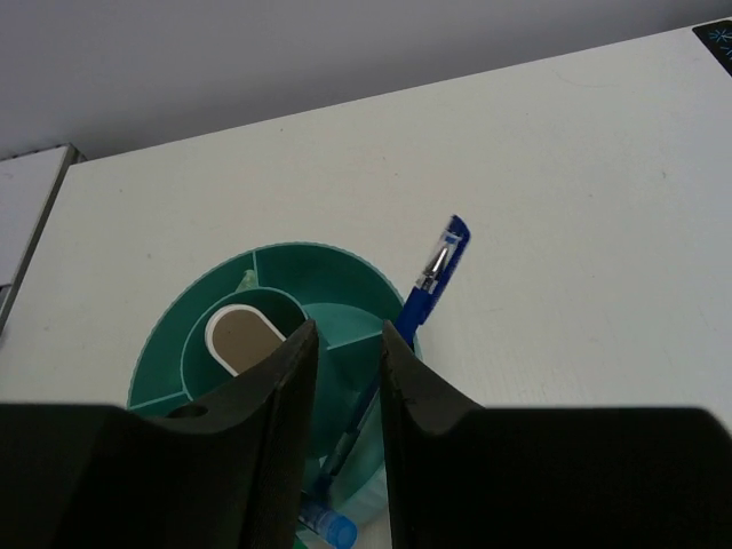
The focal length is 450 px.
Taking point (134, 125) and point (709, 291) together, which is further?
point (134, 125)

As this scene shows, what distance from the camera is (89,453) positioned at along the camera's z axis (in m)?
0.034

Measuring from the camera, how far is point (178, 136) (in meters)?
0.522

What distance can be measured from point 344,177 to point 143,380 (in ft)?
0.807

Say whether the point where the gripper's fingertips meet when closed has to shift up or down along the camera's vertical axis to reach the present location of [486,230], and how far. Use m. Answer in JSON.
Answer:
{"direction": "up", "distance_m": 0.056}

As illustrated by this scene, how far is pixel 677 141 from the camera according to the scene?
1.157 ft

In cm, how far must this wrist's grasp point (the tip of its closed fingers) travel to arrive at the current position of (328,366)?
7.1

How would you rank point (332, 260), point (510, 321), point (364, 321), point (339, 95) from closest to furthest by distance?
point (332, 260) < point (364, 321) < point (510, 321) < point (339, 95)

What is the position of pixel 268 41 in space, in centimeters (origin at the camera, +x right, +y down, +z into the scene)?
(-9.7, -23.7, 44.0)

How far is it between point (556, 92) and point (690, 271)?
20.6cm

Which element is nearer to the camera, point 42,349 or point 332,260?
point 332,260

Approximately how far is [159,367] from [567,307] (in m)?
0.256

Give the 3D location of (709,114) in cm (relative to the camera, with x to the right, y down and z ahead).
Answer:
(27.9, -13.5, 36.0)

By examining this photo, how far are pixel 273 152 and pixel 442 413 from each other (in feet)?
1.346

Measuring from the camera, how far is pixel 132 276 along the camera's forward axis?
396mm

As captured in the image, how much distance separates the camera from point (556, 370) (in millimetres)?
280

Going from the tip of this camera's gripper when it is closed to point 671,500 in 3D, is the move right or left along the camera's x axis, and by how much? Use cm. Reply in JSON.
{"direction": "right", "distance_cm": 2.7}

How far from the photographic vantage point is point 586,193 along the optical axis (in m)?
0.344

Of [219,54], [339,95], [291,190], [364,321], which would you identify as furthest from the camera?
[339,95]

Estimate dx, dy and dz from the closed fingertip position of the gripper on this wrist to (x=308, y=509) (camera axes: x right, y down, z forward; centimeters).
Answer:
(-1.5, 6.7, 1.3)

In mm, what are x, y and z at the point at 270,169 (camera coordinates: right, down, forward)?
(-92, -108, 432)

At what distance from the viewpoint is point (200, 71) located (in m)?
0.460

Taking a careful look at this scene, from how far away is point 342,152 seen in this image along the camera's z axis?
42.3 cm

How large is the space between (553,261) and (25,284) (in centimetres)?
46.8

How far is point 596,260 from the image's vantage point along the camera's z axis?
0.314 m

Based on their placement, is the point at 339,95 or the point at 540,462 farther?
the point at 339,95

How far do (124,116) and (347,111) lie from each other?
25.5 cm
